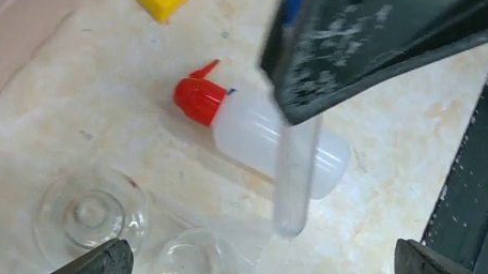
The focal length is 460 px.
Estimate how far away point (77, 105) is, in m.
0.37
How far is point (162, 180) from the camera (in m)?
0.38
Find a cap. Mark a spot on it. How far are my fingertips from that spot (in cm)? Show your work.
Where the fingertips would meet: at (261, 253), depth ≈ 14.9 cm
Cap: at (198, 96), depth ≈ 36.1 cm
Ahead = object depth − fingertip depth = 36.1 − 14.9 = 21.2 cm
Right of the fingertips ≈ -4.9 cm
Down from the fingertips ≈ -9.4 cm
Total distance = √(ahead² + right² + down²) = √(21.2² + (-4.9)² + (-9.4)²) = 23.7 cm
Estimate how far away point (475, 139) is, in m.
0.49
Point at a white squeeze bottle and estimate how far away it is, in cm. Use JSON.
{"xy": [239, 111], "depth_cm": 36.4}
